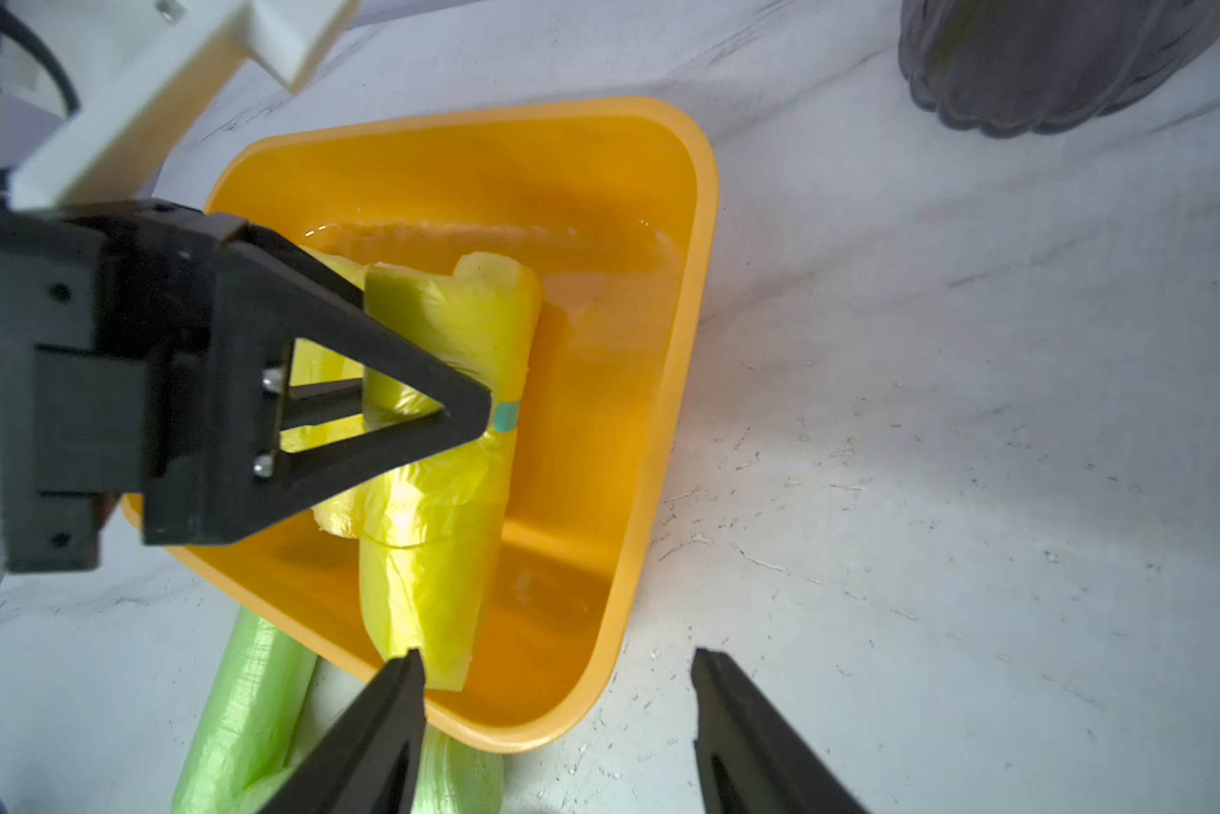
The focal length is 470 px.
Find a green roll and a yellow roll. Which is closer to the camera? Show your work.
Green roll: pixel (245, 732), depth ≈ 25.8 cm
Yellow roll: pixel (469, 317), depth ≈ 16.3 cm
Compare the depths: 16.3 < 25.8
Closer: yellow roll
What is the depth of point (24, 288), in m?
0.09
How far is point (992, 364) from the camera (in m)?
0.19
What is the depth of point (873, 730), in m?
0.18
